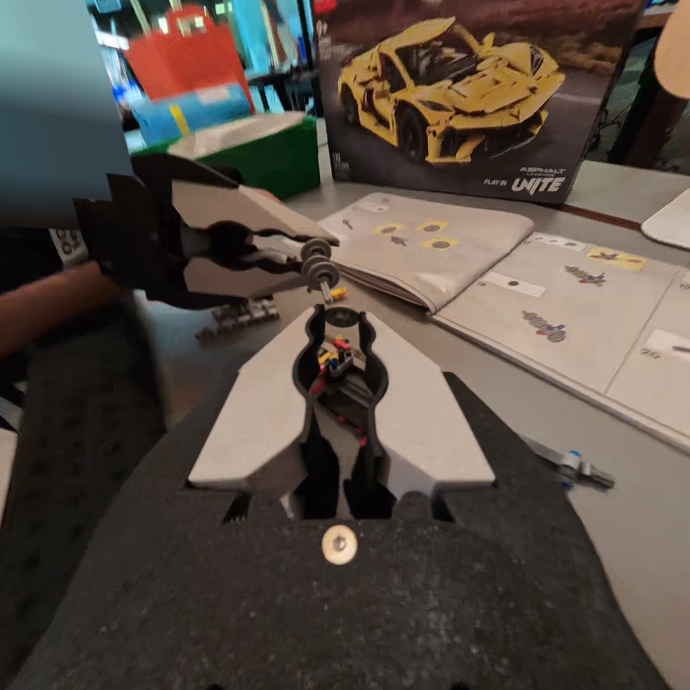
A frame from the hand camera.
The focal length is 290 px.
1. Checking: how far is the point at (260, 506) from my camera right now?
approximately 5.8 centimetres
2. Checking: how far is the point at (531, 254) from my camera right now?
approximately 30.8 centimetres
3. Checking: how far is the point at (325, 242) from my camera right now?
approximately 17.1 centimetres
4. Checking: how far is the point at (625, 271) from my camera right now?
approximately 27.1 centimetres
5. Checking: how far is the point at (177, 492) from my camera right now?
approximately 6.1 centimetres
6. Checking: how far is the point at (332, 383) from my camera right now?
approximately 23.4 centimetres
